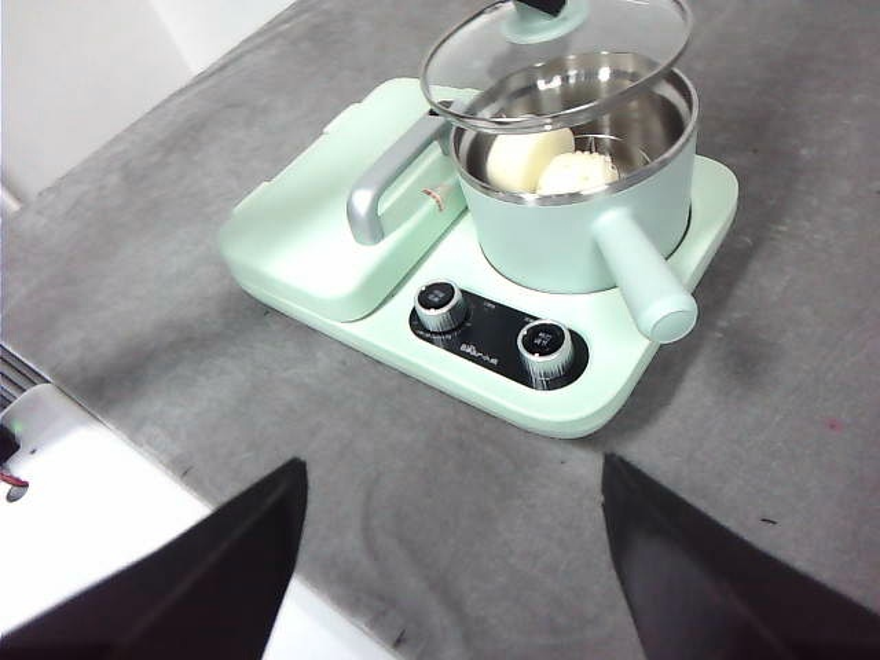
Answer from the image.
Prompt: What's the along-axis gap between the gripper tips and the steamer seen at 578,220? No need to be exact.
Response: ~10 in

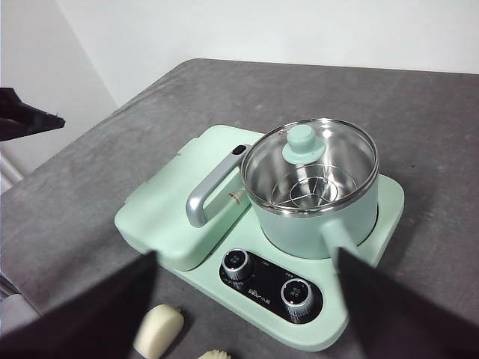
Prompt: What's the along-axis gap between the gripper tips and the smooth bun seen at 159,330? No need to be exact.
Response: ~8 in

